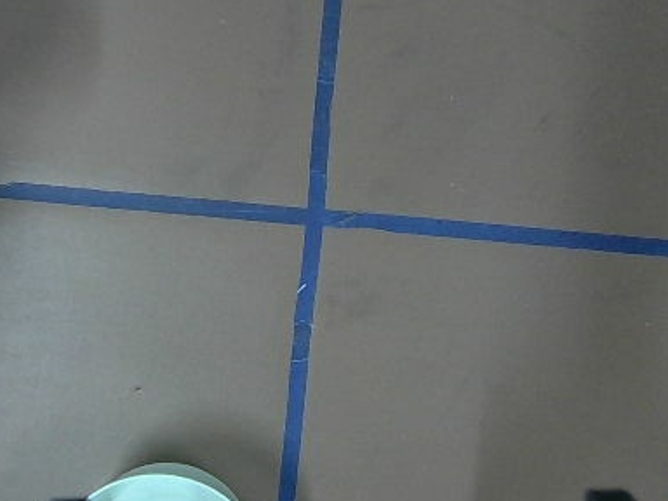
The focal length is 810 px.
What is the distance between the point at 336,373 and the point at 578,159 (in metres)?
0.183

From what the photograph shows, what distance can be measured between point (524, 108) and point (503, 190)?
0.047 meters

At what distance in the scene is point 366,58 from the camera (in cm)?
45.0

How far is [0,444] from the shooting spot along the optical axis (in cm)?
46.4

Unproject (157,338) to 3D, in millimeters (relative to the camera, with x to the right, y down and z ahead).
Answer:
(-102, 51, 463)

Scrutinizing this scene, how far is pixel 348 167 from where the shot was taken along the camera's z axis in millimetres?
458

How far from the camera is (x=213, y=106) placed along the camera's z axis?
0.448 m

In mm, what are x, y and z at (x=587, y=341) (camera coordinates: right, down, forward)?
(145, 52, 481)

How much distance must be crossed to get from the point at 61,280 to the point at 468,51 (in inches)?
10.41

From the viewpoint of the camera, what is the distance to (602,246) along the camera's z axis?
18.62 inches

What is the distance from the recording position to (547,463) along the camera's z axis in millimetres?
489

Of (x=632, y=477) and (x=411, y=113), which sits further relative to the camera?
(x=632, y=477)

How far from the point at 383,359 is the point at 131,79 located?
215 mm

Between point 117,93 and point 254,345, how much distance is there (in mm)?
164

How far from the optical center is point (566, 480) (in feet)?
1.612

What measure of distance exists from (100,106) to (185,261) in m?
0.100

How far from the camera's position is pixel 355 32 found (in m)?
0.448

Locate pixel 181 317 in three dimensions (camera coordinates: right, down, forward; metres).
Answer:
(-0.088, 0.039, 0.462)

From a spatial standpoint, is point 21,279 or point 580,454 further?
point 580,454

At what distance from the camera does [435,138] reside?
45.9cm
